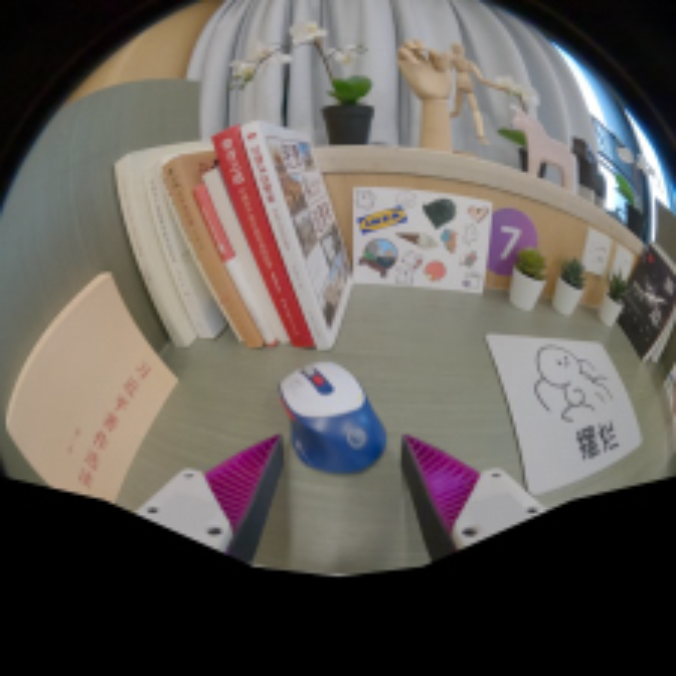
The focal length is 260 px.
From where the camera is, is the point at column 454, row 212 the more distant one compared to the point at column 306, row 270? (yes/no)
yes
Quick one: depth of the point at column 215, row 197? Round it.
~20 cm
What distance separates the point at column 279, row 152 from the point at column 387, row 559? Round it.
~34 cm
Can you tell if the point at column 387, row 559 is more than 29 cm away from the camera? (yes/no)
no
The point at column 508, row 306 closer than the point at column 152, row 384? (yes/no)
no
